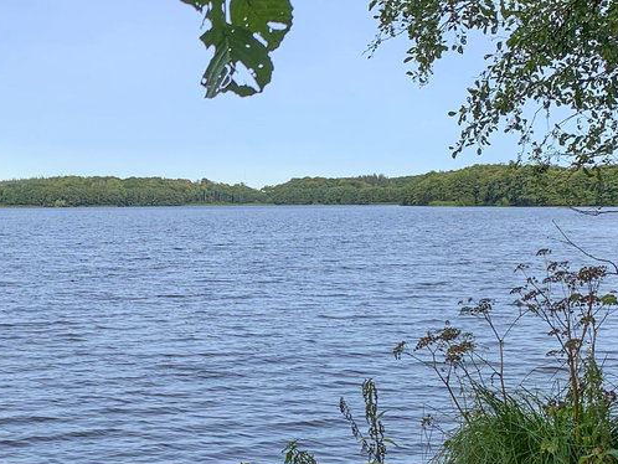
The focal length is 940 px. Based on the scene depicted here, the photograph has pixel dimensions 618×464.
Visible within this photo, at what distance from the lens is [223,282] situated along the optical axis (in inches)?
1836

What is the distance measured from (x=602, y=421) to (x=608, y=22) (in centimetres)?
334

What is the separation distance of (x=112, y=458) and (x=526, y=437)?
756cm

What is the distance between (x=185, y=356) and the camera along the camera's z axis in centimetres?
2368

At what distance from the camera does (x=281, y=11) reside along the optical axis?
1501 millimetres

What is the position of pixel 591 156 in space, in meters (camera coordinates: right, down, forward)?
(2.41, -0.64, 8.50)

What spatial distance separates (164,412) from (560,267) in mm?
9436

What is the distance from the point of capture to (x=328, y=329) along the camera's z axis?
2856 centimetres

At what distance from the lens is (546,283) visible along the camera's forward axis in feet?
32.3

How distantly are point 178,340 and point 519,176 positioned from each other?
17.6 metres

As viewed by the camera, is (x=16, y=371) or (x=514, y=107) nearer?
(x=514, y=107)

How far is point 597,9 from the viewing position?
763 cm

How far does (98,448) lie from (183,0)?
13924mm

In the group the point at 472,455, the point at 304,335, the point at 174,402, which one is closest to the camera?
the point at 472,455

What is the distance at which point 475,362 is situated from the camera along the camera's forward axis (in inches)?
365

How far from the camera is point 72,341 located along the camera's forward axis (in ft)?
85.3

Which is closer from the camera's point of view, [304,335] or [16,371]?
[16,371]

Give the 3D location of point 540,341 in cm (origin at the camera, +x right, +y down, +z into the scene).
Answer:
(569, 277, 2416)

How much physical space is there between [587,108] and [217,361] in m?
15.8

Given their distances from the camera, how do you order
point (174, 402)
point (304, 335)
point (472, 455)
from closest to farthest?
point (472, 455) < point (174, 402) < point (304, 335)

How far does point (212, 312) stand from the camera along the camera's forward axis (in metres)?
33.5

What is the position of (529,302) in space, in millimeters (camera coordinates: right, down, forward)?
(2084, 685, 9307)
